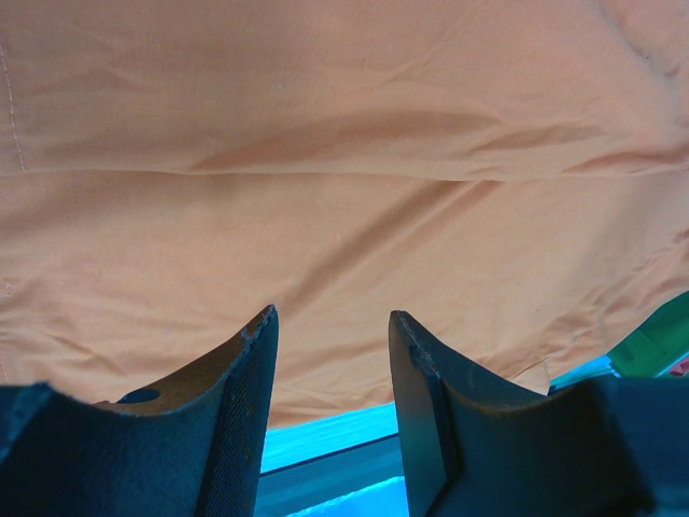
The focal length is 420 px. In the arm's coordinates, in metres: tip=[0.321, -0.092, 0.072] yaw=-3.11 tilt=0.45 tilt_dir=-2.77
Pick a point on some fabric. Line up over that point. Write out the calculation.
Fabric: pixel (467, 166)
Spot straight below the gripper: (282, 220)
Error right in the image ≈ 0.099 m
Error up in the image ≈ 0.006 m
Image right, in the arm's axes = (cos(yaw), sin(yaw)) = (cos(-3.11), sin(-3.11)) = (-1.000, -0.032)
Image up, in the arm's axes = (-sin(yaw), cos(yaw)) = (0.032, -1.000)
Move = error right × image right + error up × image up = 0.099 × (-1.000, -0.032) + 0.006 × (0.032, -1.000) = (-0.099, -0.009) m
New position = tip + move = (0.321, -0.092) + (-0.099, -0.009) = (0.222, -0.101) m
Distance to move = √((-0.099)² + (-0.009)²) = 0.099 m
Lined up before moving (within 0.02 m)? 0.099 ≥ 0.02, so no
